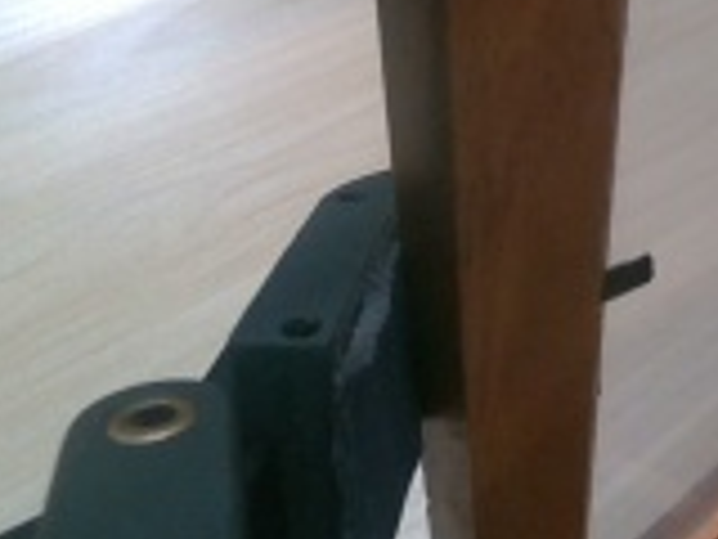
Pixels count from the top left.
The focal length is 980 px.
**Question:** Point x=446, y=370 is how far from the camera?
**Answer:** About 80 millimetres.

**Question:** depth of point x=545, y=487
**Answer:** About 92 millimetres.

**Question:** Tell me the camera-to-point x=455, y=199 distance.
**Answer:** About 67 millimetres.

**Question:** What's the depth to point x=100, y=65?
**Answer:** About 308 millimetres.

